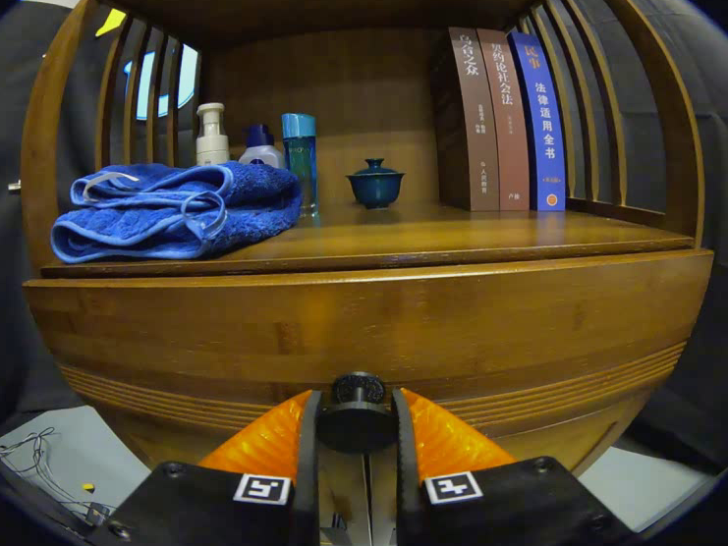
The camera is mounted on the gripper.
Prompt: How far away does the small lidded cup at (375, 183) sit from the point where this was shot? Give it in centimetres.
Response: 37cm

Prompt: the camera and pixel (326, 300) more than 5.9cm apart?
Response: Yes

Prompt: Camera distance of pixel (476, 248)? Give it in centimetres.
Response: 15cm

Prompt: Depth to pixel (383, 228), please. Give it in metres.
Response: 0.24m

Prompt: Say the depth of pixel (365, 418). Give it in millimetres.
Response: 119mm

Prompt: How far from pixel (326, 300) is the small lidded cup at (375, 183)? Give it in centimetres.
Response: 27cm

